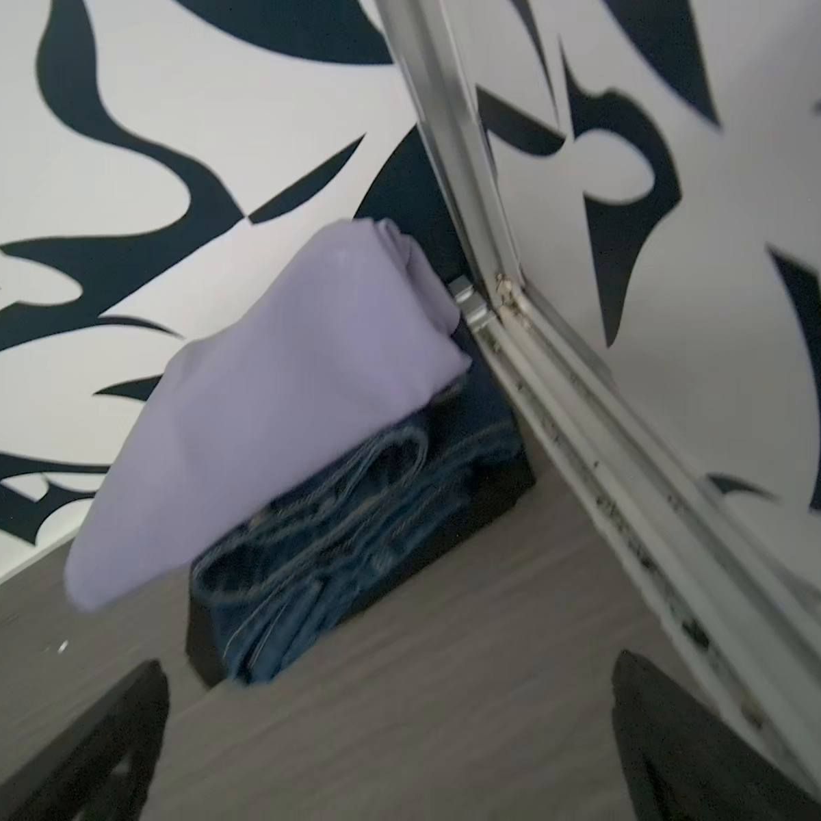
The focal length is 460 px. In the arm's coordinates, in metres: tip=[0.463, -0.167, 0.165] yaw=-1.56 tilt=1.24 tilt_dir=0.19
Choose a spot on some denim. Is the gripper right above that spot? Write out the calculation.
Denim: pixel (280, 577)
Spot straight below the gripper: (548, 764)
Gap right in the picture ≈ -0.104 m
Gap up in the picture ≈ 0.072 m
Picture right, in the arm's axes = (cos(yaw), sin(yaw)) = (cos(-1.56), sin(-1.56)) = (0.011, -1.000)
Picture up, in the arm's axes = (-sin(yaw), cos(yaw)) = (1.000, 0.011)
Move = gap right · picture right + gap up · picture up = -0.104 · (0.011, -1.000) + 0.072 · (1.000, 0.011) = (0.071, 0.105) m
Goal = tip + move = (0.463, -0.167) + (0.071, 0.105) = (0.534, -0.062) m
Distance to move = √(0.071² + 0.105²) = 0.127 m
Lined up (within 0.02 m)? 0.127 ≥ 0.02, so no
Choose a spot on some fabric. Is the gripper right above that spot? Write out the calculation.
Fabric: pixel (339, 354)
Spot straight below the gripper: (548, 764)
Gap right in the picture ≈ -0.051 m
Gap up in the picture ≈ 0.159 m
Picture right, in the arm's axes = (cos(yaw), sin(yaw)) = (cos(-1.56), sin(-1.56)) = (0.011, -1.000)
Picture up, in the arm's axes = (-sin(yaw), cos(yaw)) = (1.000, 0.011)
Move = gap right · picture right + gap up · picture up = -0.051 · (0.011, -1.000) + 0.159 · (1.000, 0.011) = (0.158, 0.053) m
Goal = tip + move = (0.463, -0.167) + (0.158, 0.053) = (0.621, -0.114) m
Distance to move = √(0.158² + 0.053²) = 0.167 m
Lined up (within 0.02 m)? 0.167 ≥ 0.02, so no
